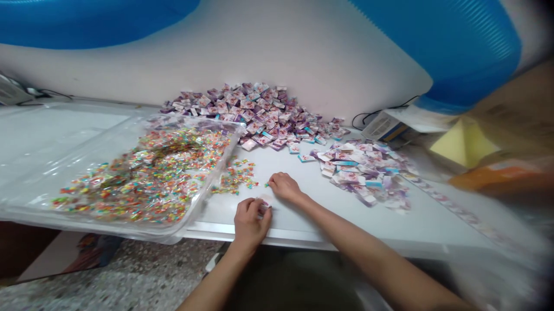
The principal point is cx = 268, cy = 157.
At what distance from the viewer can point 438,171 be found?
57.9 centimetres

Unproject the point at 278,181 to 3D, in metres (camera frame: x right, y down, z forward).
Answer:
(0.028, 0.091, 0.392)

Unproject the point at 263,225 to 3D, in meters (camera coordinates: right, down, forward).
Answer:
(-0.012, 0.197, 0.299)

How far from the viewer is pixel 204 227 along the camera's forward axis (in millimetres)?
360

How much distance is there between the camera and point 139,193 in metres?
0.355

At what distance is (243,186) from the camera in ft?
1.444

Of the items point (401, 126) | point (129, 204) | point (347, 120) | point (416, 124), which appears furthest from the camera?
point (347, 120)

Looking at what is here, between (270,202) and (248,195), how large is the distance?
7.4 cm

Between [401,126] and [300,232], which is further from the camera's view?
[401,126]

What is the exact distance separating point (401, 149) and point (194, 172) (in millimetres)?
919

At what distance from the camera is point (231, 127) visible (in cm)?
59.2

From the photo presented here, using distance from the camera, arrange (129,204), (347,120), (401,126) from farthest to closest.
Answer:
1. (347,120)
2. (401,126)
3. (129,204)

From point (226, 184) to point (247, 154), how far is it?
179 millimetres

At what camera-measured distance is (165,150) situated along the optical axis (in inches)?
18.46

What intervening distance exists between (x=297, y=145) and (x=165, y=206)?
52.6cm

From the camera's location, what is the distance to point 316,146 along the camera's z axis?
2.027 ft

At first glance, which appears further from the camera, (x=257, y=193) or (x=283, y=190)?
(x=257, y=193)

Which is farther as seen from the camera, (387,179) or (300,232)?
(387,179)

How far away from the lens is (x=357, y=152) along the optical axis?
524mm

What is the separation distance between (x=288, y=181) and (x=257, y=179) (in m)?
0.122

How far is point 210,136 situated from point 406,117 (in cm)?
75.8

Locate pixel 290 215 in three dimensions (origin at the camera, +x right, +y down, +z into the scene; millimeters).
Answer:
(58, 211, 378)

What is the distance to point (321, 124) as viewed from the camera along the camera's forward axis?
69.7cm
